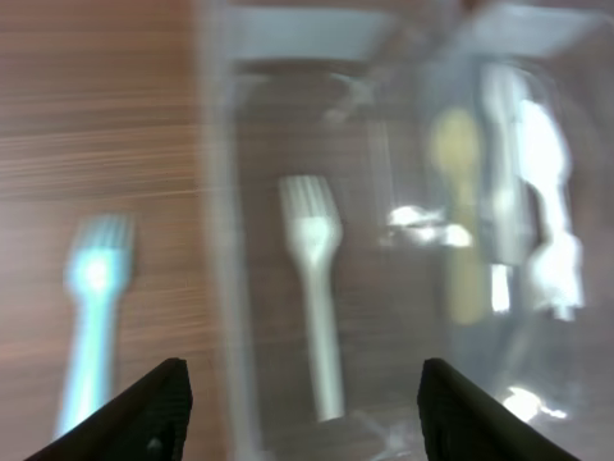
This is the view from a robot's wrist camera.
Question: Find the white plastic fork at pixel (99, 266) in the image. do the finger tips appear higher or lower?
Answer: lower

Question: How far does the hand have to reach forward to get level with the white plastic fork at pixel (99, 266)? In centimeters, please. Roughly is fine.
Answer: 15

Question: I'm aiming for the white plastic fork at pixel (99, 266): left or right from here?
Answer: left

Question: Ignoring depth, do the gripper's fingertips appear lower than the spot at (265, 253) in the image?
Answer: yes

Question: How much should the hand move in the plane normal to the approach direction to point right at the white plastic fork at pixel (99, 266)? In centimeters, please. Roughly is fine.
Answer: 13 left and 6 down

